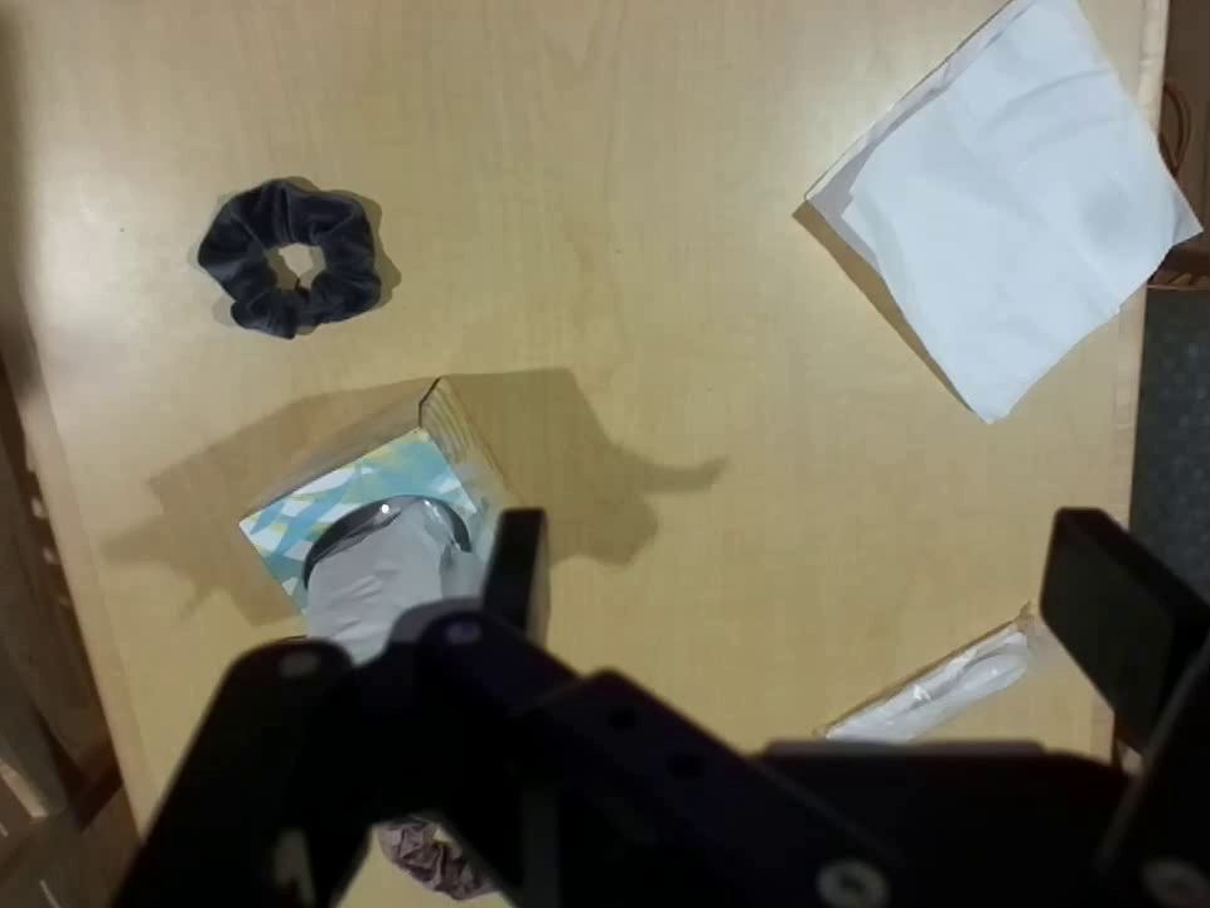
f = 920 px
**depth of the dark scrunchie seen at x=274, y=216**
54.8 cm

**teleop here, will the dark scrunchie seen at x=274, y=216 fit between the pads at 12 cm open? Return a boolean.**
true

